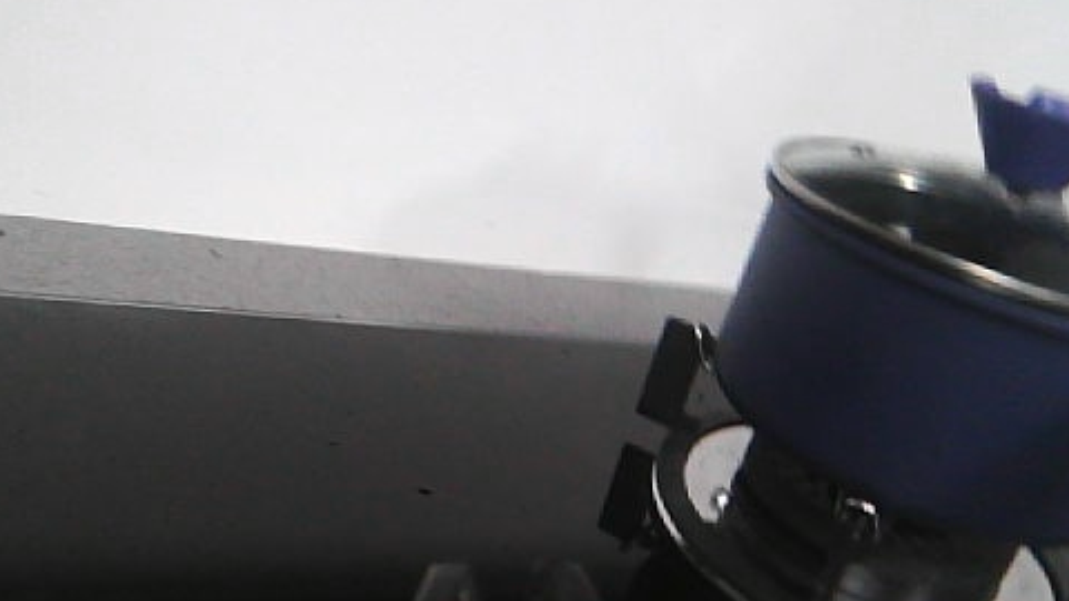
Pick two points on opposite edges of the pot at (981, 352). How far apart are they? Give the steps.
Physical size: about 12.1 cm
Opposite edges: (934, 523), (1032, 195)
Size in the image = sqrt((1032 - 934)^2 + (523 - 195)^2) = 342 px
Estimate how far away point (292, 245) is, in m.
0.608
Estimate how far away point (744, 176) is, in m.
0.679
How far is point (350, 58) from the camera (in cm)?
56.9
